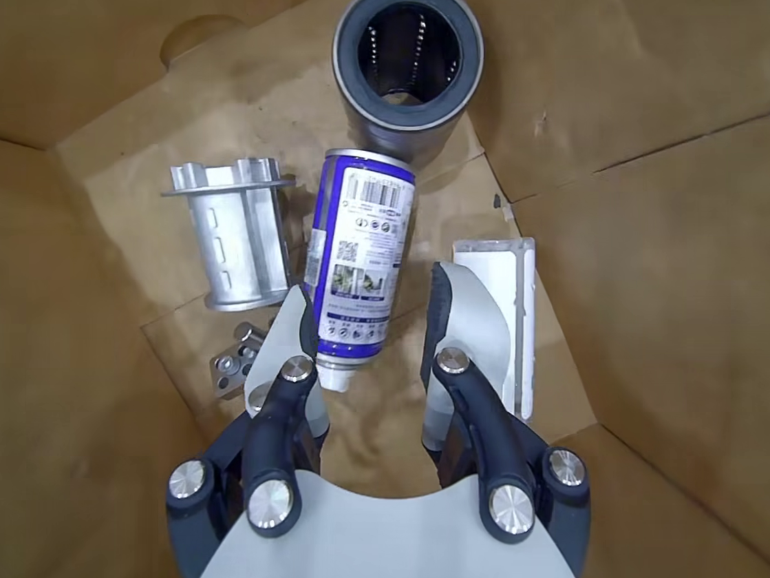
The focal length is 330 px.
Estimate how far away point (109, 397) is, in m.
0.15
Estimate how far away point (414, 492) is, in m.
0.20
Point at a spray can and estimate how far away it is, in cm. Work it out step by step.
Position in the image: (365, 191)
Endpoints: (329, 388), (374, 152)
Apparent size = √((374 − 329)² + (388 − 152)²) = 240 px
Actual size ≈ 10.6 cm
Distance = focal length × actual size / apparent size = 330 × 10.6 / 240 = 14.6 cm
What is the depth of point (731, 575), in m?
0.10
